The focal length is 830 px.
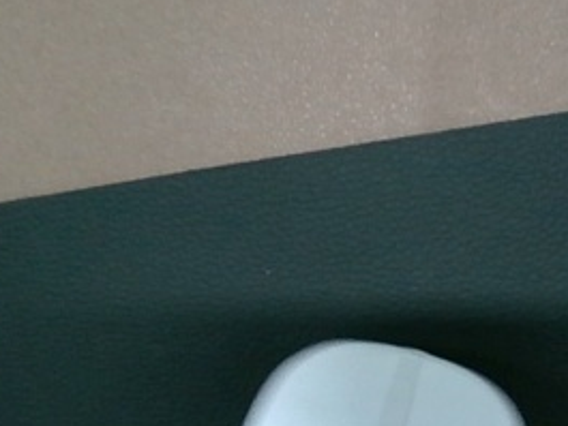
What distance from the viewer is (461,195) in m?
0.172

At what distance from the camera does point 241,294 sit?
0.180 m

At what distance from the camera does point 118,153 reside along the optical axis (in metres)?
0.187

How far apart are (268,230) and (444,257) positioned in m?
0.038

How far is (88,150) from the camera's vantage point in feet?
0.618

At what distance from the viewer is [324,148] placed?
0.179 meters

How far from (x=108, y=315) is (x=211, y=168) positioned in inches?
1.54

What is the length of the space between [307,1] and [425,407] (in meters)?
0.087

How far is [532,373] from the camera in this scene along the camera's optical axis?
0.550ft

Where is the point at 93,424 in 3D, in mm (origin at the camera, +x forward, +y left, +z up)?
(187, 41, -47)

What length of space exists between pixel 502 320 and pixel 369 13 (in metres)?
0.069

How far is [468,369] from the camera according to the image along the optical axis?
170 millimetres

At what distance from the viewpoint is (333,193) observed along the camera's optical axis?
17.7 centimetres

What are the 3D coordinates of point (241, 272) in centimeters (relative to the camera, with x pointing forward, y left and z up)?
(18.1, 0.9, -1.3)

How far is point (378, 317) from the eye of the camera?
17.4cm

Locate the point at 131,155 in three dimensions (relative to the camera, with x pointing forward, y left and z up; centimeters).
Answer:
(18.7, 3.2, 1.2)

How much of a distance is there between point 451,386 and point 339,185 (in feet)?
0.161

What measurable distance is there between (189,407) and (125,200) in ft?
0.153
